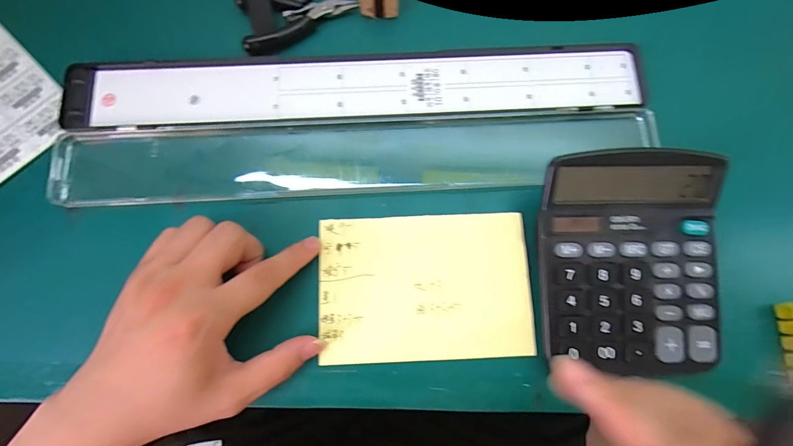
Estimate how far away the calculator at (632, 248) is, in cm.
22.9
